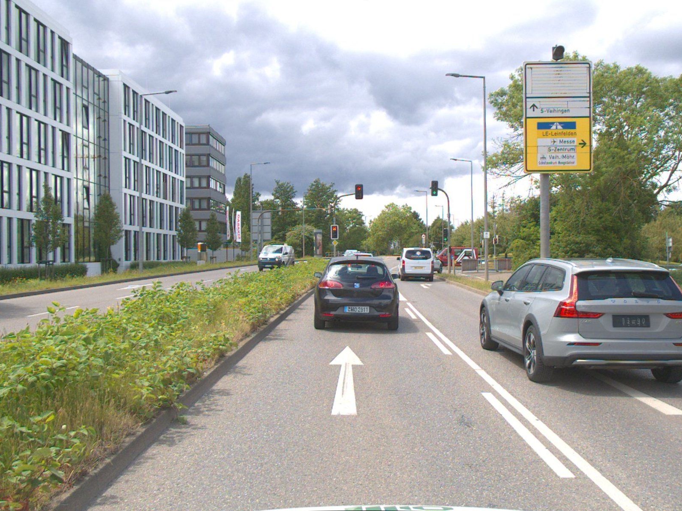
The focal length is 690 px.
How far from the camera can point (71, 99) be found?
56.9 m

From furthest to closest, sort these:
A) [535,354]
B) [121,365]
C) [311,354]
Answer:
1. [311,354]
2. [535,354]
3. [121,365]

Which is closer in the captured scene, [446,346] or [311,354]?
[311,354]

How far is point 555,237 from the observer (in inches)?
1543

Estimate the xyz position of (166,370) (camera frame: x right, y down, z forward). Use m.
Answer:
(-1.65, 1.04, 6.57)

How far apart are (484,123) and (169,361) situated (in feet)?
98.1

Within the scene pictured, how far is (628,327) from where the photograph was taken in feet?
23.9

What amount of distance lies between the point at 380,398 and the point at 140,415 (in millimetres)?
2668

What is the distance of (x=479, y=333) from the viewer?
13.7 meters

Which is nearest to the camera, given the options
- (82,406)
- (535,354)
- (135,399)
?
(82,406)

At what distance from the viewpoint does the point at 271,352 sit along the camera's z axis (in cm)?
1064

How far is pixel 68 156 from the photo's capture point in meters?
56.9

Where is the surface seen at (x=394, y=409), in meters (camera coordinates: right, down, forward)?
(0.54, 1.47, 6.87)

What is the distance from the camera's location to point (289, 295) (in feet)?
57.9

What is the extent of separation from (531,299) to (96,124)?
219ft

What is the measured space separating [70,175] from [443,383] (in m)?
54.1

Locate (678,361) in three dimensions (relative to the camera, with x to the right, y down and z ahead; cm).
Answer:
(357, 107, 717)

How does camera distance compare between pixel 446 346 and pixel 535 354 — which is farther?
pixel 446 346

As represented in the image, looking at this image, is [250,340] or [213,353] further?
[250,340]

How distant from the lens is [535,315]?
8418mm

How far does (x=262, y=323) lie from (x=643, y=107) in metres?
30.1

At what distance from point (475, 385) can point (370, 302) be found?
513cm

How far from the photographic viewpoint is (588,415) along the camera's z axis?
6960mm
